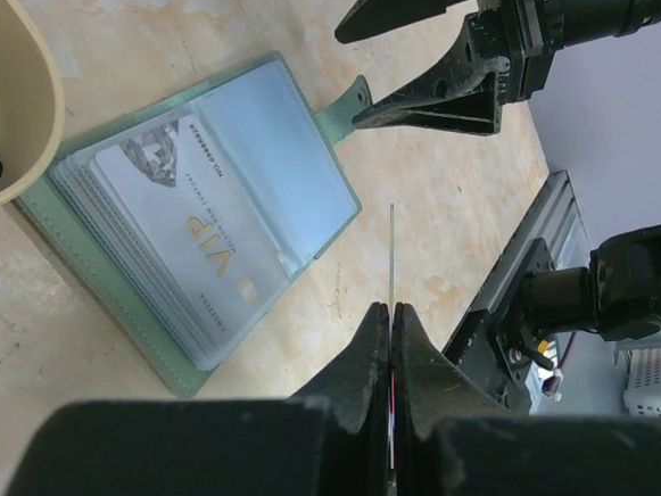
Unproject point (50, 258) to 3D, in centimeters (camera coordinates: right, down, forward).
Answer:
(-9.6, 0.4, 18.1)

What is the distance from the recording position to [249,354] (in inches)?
9.22

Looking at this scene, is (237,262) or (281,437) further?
(237,262)

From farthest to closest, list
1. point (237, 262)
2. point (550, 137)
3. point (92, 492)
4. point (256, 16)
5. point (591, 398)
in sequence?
point (550, 137)
point (591, 398)
point (256, 16)
point (237, 262)
point (92, 492)

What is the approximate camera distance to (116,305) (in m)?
0.19

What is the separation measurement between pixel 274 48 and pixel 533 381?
0.39m

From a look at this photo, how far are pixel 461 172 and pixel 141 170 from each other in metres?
0.31

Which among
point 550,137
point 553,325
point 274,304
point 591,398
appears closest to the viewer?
point 274,304

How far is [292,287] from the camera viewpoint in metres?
0.26

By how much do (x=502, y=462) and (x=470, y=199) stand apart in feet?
1.42

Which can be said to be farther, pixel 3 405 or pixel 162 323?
pixel 162 323

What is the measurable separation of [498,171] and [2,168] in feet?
1.47

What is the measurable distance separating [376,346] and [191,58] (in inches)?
7.46

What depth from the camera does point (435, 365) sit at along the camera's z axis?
0.302ft

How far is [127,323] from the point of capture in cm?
19.0

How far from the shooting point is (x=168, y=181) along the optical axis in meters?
0.20

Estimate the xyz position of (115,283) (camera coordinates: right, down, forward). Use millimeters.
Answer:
(-77, 13, 189)

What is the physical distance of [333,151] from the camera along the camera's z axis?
297 millimetres

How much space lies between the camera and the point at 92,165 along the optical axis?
0.18 metres

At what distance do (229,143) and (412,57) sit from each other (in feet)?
0.75

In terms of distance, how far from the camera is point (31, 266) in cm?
17.7

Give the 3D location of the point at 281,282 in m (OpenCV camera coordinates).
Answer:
(-0.022, 0.016, 0.238)

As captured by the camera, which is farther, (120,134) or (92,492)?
(120,134)
